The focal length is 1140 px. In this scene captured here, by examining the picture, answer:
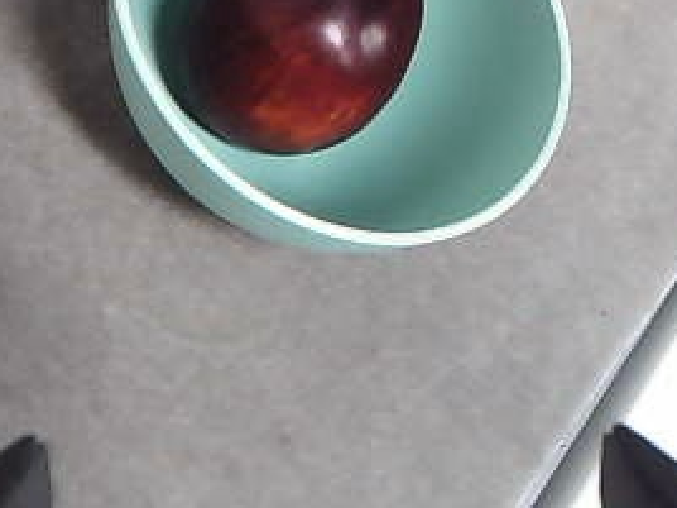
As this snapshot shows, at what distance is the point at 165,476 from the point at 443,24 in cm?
14.5

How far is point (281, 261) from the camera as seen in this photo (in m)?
0.309

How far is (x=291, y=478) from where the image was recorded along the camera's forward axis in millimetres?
292

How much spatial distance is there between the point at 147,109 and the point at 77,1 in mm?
61

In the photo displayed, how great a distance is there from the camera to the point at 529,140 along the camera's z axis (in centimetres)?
28.6

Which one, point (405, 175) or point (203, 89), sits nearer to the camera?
point (203, 89)

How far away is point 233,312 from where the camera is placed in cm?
29.8

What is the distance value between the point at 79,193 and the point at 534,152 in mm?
114

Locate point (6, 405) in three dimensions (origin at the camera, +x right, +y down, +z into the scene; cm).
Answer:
(-7.7, 3.5, 26.8)

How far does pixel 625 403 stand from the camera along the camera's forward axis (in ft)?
1.121

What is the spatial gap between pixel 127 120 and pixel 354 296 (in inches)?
3.06

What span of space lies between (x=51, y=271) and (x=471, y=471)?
0.404 feet

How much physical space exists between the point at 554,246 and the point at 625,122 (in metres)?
0.056

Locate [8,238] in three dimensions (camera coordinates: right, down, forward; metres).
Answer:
(-0.080, -0.004, 0.278)

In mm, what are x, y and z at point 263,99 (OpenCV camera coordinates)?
(-18, -37, 273)

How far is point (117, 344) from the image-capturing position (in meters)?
0.283

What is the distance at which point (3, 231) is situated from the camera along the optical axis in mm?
279

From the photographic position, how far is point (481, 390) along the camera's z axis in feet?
1.057

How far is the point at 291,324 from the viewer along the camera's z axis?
0.304 meters
